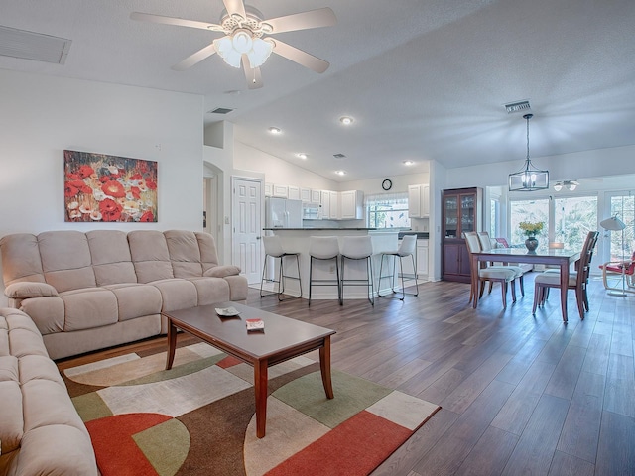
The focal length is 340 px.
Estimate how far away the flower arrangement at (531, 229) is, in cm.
476.2
